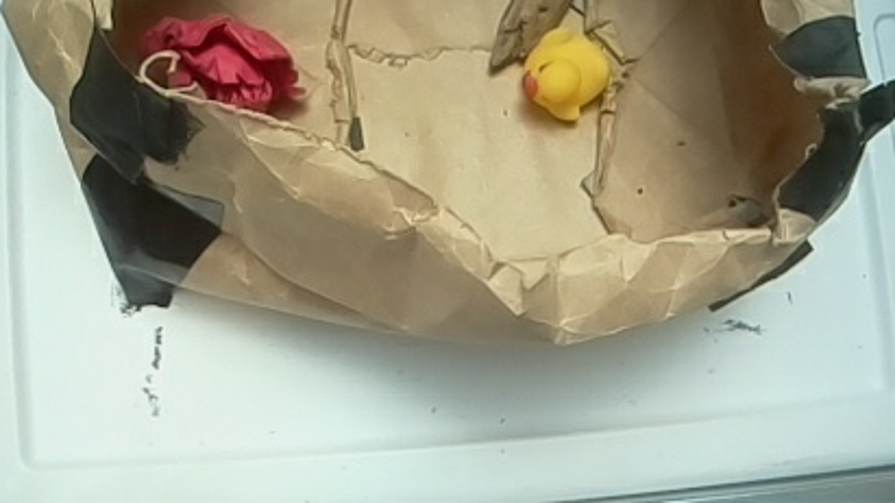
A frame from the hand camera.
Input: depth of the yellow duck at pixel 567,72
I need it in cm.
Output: 27.5 cm.
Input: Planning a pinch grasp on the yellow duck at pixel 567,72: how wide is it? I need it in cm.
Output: 3.3 cm.
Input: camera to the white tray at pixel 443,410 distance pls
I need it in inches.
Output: 11.3 in.
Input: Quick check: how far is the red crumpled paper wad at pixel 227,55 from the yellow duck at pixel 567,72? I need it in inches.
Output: 5.1 in.
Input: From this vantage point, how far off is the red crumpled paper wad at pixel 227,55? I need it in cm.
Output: 26.0 cm.
